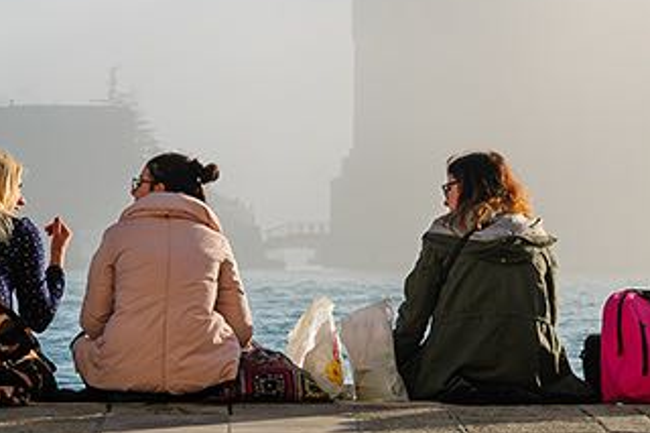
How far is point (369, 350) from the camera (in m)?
7.05
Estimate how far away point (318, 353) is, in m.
7.07
